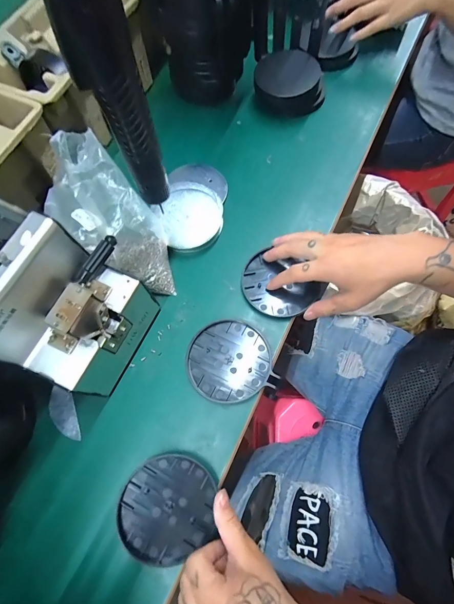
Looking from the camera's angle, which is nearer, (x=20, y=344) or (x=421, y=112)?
(x=20, y=344)

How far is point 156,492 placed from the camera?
0.945 feet

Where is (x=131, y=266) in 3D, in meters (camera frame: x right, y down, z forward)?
(-0.117, -0.041, 0.375)

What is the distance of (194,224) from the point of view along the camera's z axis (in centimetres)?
40.8

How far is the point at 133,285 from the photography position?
1.018 ft

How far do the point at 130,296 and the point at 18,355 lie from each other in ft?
0.38

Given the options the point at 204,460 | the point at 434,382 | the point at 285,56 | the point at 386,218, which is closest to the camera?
the point at 204,460

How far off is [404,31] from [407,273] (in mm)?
514

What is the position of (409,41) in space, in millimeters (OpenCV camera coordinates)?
(315, -443, 526)

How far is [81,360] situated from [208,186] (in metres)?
0.29

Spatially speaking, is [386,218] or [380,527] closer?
[380,527]

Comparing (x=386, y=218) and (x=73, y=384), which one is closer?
(x=73, y=384)

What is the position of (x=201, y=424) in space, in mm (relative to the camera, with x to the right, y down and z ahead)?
(-29, 143, 326)

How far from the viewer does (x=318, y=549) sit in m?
0.36

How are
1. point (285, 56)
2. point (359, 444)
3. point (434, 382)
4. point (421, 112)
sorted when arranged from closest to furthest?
point (434, 382) → point (359, 444) → point (285, 56) → point (421, 112)

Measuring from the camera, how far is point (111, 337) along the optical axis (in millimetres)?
302

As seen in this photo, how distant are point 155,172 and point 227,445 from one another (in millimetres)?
294

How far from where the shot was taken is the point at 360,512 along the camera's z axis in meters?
0.37

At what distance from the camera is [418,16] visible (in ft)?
1.61

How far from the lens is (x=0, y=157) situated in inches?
14.42

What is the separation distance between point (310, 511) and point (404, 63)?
77.4 centimetres

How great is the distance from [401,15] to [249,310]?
544 millimetres

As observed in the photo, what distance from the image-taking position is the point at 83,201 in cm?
36.9
